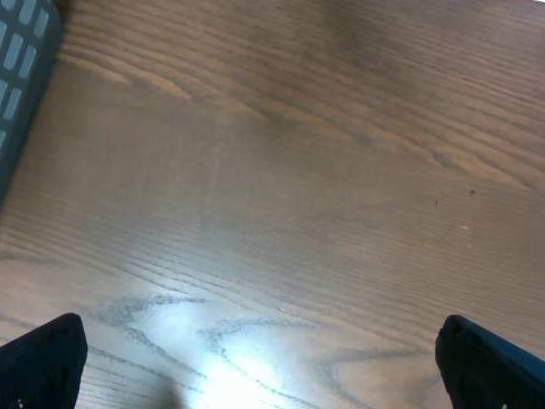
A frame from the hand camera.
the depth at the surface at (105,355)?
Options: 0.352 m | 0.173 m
0.352 m
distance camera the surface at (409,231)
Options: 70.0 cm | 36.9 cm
36.9 cm
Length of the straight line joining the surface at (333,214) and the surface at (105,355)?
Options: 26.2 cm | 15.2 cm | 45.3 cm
26.2 cm
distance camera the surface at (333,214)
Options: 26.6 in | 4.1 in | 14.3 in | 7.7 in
14.3 in
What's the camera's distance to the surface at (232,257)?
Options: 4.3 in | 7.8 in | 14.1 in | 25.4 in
14.1 in
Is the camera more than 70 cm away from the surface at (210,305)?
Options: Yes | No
No
